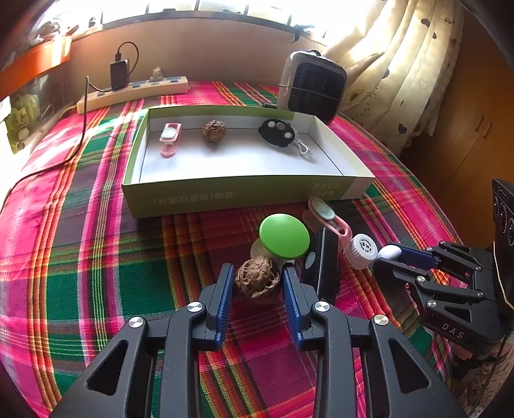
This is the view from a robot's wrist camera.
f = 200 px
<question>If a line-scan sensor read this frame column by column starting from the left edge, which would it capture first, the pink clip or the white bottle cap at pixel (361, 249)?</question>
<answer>the pink clip</answer>
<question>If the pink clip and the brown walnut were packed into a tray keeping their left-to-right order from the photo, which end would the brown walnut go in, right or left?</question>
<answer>right</answer>
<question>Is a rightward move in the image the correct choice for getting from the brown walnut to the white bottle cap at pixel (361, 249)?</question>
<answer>yes</answer>
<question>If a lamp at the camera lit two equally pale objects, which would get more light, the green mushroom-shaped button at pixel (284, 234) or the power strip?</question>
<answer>the green mushroom-shaped button</answer>
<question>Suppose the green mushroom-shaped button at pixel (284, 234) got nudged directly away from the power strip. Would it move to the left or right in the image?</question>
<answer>right</answer>
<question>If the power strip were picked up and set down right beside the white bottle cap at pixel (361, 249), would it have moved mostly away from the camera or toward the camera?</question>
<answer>toward the camera</answer>
